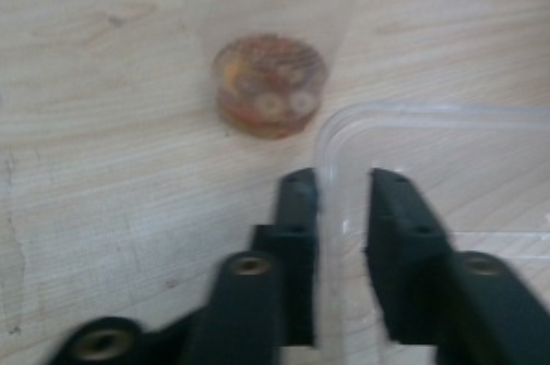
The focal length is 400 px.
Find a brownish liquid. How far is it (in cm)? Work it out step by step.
Pixel: (268, 82)
Opposite edges: (218, 86), (322, 86)
Size in pixels = 322 − 218 = 104 px
True size ≈ 4.5 cm
Distance = focal length × true size / size in pixels = 400 × 4.5 / 104 = 17.3 cm
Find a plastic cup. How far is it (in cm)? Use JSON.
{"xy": [268, 13], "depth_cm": 21.6}
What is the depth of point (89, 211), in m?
0.161
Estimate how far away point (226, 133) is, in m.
0.182
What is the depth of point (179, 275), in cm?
15.3
